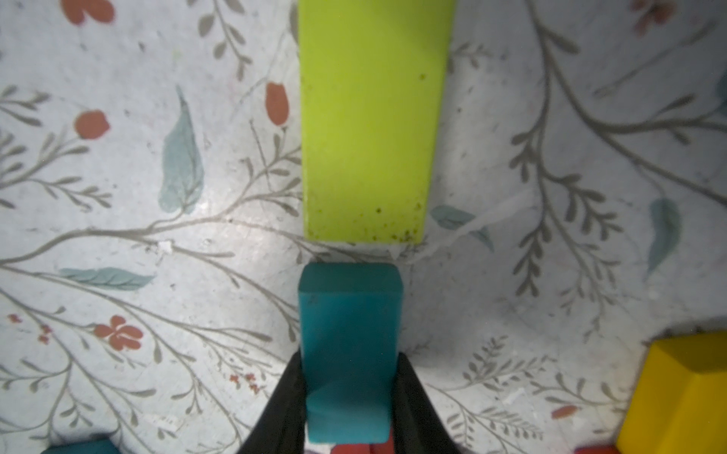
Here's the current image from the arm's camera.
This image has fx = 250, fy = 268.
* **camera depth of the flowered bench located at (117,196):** 7 cm
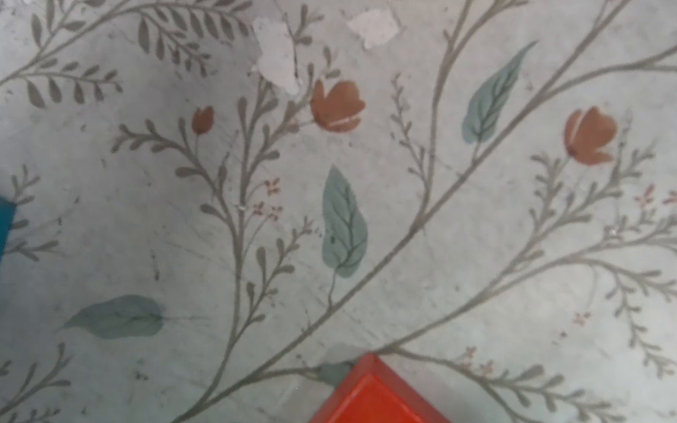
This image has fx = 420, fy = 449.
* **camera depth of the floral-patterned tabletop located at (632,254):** 9 cm
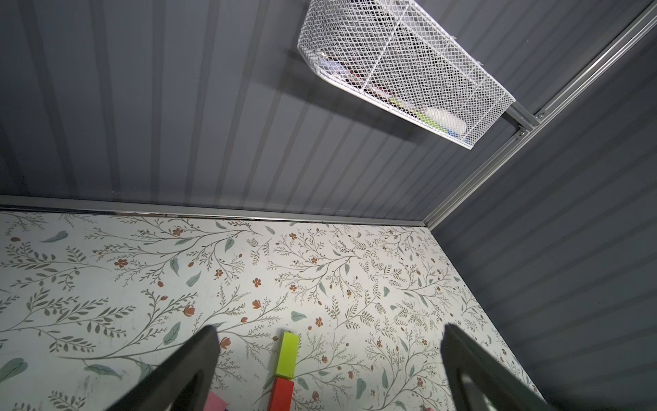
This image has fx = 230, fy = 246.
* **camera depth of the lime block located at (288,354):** 38 cm
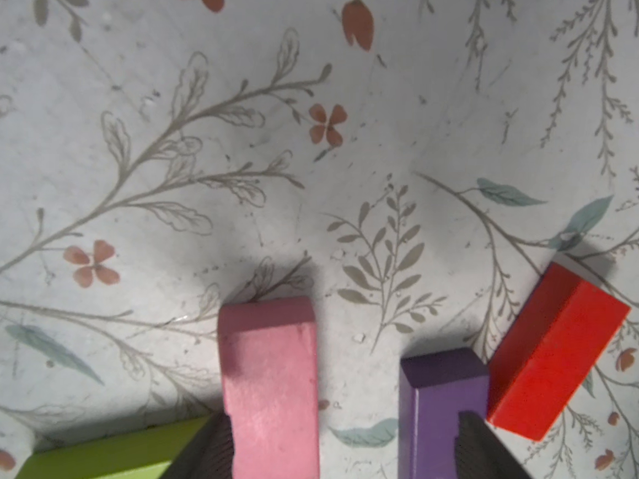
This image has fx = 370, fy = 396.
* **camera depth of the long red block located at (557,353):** 13 cm
